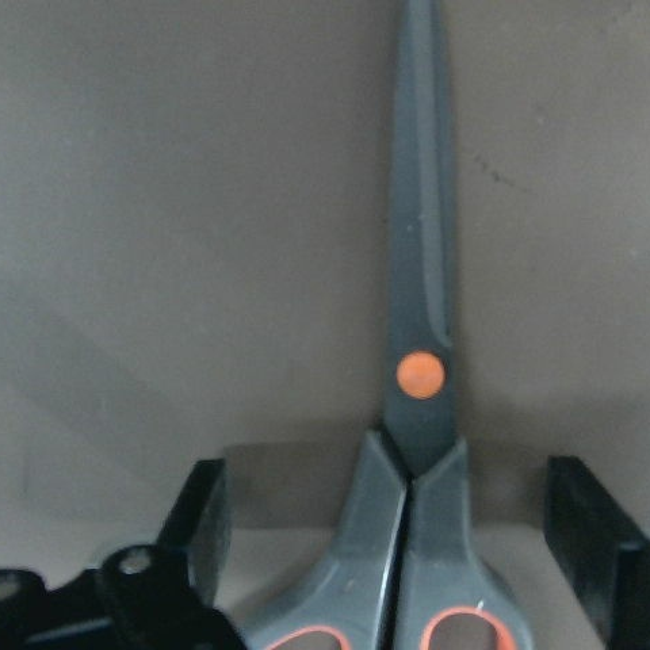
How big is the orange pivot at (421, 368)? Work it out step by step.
Real span: about 1.0 cm
Edges: (421, 351), (421, 398)
Apparent span = 398 - 351 = 47 px
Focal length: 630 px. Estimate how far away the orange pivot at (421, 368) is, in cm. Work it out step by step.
Distance from the camera = focal length * real span / apparent span = 630 * 1.0 / 47 = 13.4 cm
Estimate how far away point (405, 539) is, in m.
0.14
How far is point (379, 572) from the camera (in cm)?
13.9
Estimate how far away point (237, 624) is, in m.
0.16
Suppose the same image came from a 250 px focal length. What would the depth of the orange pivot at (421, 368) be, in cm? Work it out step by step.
Distance from the camera = focal length * real span / apparent span = 250 * 1.0 / 47 = 5.3 cm
